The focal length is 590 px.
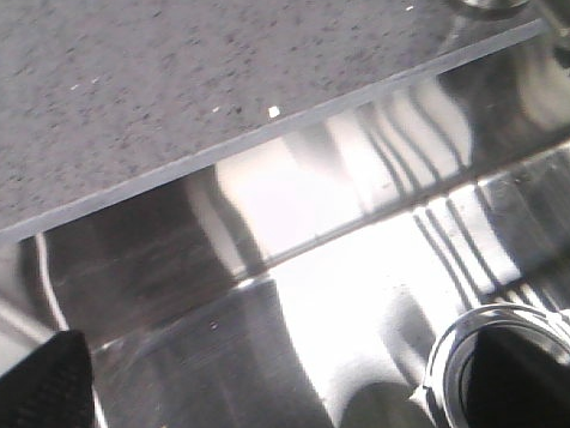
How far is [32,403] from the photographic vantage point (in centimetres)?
8.3

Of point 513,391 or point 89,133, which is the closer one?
point 513,391

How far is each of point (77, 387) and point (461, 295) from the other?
417 millimetres

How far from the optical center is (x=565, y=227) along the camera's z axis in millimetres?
512

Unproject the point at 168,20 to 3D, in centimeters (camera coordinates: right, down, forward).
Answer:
(-6.1, -10.1, 30.4)

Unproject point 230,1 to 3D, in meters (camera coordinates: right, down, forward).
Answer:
(-0.029, -0.113, 0.314)

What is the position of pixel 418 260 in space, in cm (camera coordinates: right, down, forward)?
(10.7, 3.8, 48.6)

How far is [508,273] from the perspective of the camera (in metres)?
0.49

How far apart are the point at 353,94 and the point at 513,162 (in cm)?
23.6

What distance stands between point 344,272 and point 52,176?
0.27 m

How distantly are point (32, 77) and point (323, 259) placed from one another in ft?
0.85

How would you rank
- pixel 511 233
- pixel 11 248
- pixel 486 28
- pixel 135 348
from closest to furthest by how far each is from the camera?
pixel 11 248
pixel 486 28
pixel 135 348
pixel 511 233

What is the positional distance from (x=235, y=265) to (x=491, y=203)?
229mm

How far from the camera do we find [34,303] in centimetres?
27.7

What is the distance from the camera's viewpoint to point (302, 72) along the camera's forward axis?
300 millimetres

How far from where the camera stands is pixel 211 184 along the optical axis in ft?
0.92

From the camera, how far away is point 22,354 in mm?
274

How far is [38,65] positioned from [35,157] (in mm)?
52

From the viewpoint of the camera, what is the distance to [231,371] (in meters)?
0.42

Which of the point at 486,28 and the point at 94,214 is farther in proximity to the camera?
the point at 486,28

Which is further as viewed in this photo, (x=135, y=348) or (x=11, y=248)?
(x=135, y=348)

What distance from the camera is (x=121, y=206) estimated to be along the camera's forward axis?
25.3 centimetres

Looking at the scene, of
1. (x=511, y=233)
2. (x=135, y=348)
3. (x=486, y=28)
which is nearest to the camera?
(x=486, y=28)
